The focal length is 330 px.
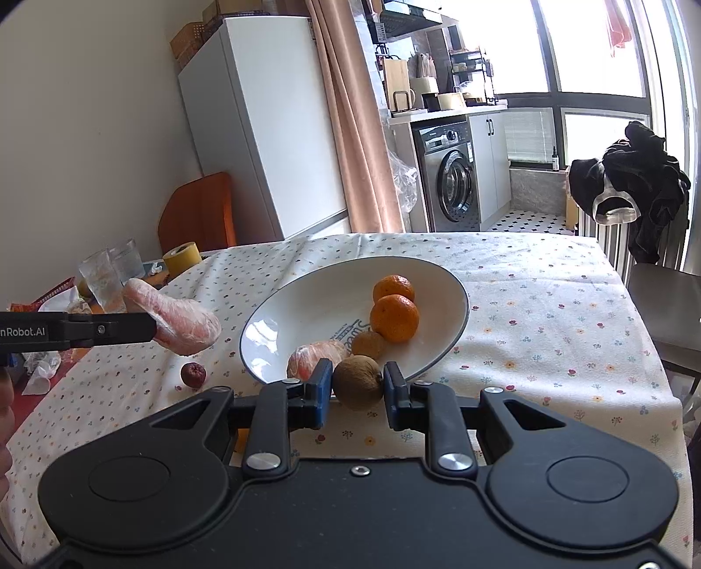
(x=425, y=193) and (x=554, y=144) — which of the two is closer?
(x=425, y=193)

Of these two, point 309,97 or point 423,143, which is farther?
point 423,143

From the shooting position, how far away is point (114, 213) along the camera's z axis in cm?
108.2

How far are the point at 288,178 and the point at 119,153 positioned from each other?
0.805 m

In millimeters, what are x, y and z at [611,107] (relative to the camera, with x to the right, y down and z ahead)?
(1877, -1353, 1599)

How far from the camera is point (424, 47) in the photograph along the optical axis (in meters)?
2.250

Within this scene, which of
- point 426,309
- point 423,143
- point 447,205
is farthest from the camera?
point 447,205

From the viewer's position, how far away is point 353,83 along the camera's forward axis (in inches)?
44.39

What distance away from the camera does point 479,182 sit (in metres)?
2.069

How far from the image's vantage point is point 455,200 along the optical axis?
1.868 m

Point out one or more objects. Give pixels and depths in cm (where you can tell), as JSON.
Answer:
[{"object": "brown kiwi", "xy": [359, 382], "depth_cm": 12.5}, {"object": "small dark red fruit", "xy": [193, 374], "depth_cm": 28.7}, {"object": "small brown fruit", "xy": [368, 345], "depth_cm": 26.5}, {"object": "yellow tape roll", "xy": [182, 260], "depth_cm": 59.9}, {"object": "white bowl", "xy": [307, 302], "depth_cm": 35.8}, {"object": "peeled citrus", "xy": [318, 356]}]

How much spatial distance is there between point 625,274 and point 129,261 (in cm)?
155.3

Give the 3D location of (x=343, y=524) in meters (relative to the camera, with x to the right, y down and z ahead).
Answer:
(-0.003, 0.037, 0.041)

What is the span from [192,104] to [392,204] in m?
1.021

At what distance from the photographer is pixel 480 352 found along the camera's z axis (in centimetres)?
26.0

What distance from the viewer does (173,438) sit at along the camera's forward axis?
2.30 inches

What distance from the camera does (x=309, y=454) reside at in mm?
209

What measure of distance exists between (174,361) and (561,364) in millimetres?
387
